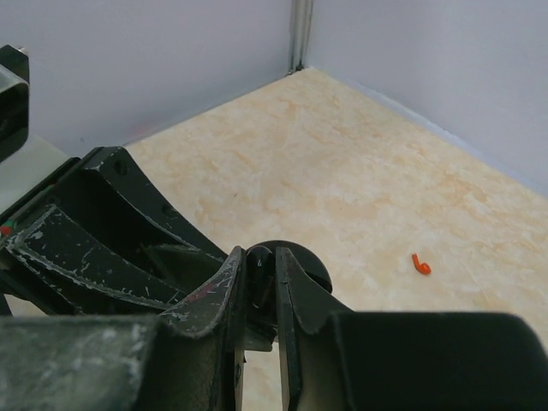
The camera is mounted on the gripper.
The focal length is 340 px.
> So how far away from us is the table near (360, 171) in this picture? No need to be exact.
~0.57 metres
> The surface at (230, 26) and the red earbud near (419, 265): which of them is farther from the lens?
the surface at (230, 26)
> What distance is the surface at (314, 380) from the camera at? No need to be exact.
~0.05 metres
